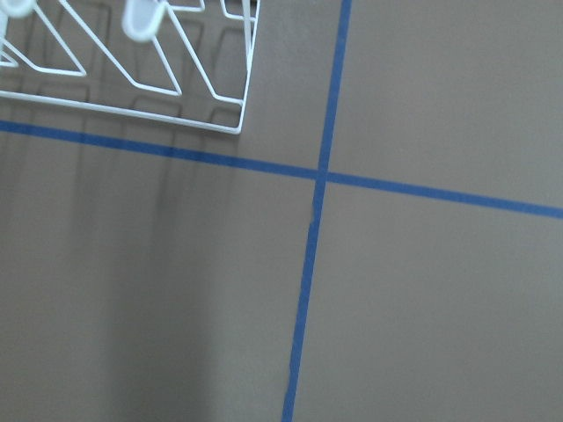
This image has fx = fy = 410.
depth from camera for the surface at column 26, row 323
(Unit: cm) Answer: 36.4 centimetres
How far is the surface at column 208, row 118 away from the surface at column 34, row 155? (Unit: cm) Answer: 16.0 centimetres
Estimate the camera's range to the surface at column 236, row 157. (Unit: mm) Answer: 382 millimetres
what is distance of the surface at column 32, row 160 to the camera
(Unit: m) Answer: 0.369 metres
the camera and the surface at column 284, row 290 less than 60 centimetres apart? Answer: Yes
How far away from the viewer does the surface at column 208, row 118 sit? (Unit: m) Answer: 0.380 metres
